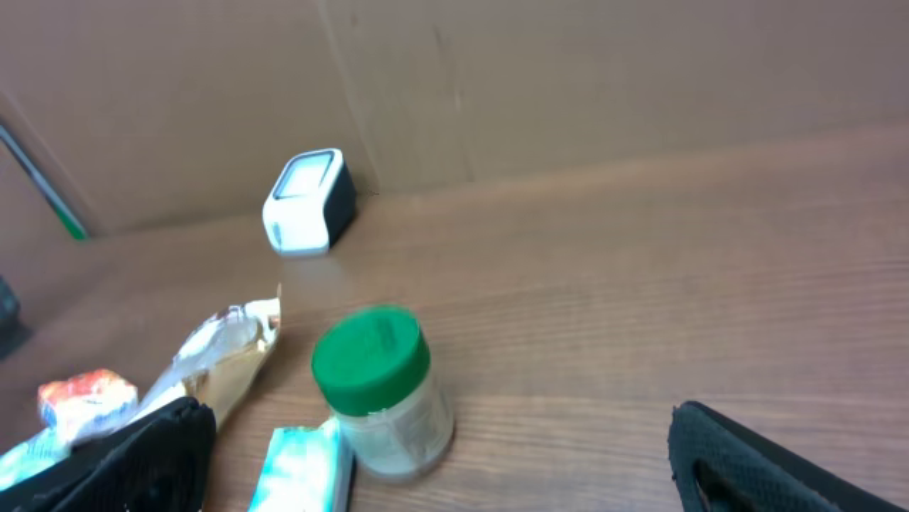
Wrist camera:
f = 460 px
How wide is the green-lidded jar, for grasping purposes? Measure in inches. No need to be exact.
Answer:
2 inches
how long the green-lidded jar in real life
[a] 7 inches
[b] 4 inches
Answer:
b
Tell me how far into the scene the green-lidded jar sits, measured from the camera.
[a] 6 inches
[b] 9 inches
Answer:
b
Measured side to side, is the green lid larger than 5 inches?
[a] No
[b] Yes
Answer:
a
